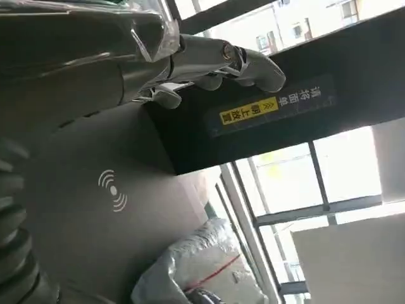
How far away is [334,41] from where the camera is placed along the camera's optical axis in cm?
40.7

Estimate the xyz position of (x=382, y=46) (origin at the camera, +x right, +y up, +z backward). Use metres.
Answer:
(0.269, 0.158, -0.390)

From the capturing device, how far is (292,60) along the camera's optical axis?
1.424 feet

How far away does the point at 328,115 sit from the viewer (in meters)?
0.443

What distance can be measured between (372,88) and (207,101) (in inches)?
10.71

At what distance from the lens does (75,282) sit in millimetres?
298

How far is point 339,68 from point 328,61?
2.1 cm

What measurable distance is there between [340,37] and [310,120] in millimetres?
134

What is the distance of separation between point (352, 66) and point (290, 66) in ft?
0.306

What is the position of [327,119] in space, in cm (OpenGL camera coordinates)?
(21.1, 5.5, -44.6)

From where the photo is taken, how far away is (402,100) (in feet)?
1.325

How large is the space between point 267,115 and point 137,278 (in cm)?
33.2

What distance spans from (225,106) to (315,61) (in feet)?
0.543

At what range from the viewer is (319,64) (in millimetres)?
423

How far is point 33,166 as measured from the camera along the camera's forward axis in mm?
300

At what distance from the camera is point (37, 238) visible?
0.275 meters

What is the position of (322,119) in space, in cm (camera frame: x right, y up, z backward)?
(20.2, 5.5, -44.9)

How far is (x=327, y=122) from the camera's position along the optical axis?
44.8 centimetres
